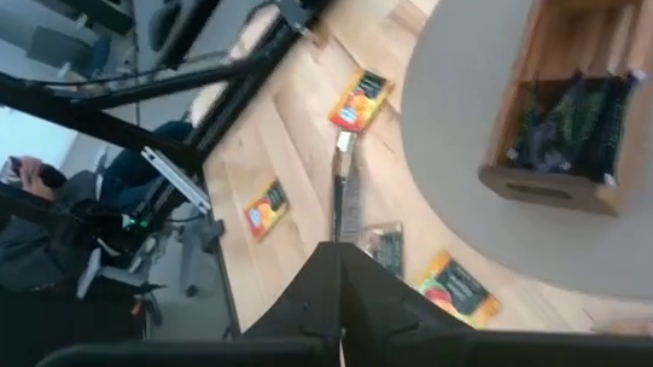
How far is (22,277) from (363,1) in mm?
1586

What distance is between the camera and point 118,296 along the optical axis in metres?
1.838

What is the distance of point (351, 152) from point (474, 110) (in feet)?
0.478

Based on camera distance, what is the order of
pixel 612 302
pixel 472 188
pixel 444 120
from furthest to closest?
1. pixel 444 120
2. pixel 472 188
3. pixel 612 302

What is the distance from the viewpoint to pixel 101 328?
1.780 metres

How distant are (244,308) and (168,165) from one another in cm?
29.1

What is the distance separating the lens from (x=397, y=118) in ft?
1.430

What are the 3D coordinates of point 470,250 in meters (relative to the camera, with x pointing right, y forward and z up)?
(0.121, 0.339, -0.057)

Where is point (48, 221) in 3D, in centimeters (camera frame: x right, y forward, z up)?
(-54.0, 71.8, -7.4)

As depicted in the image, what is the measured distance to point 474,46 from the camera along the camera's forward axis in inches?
15.63

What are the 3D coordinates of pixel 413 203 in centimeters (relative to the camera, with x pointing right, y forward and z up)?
(8.4, 39.0, -2.0)

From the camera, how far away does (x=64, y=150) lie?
464.2 centimetres

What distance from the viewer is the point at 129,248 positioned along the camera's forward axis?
80.6 cm

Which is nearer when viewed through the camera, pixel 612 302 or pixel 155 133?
pixel 612 302

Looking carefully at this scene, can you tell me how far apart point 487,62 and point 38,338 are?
1.904 meters

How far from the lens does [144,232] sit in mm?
807

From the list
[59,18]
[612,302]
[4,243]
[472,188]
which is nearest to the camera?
[612,302]

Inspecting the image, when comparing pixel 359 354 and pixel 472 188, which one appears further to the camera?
pixel 472 188

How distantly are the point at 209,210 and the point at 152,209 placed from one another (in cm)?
21.0

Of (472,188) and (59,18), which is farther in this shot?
(59,18)

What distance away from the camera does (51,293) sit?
157.0cm

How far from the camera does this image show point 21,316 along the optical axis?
4.784 ft

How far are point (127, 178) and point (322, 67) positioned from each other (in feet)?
4.495
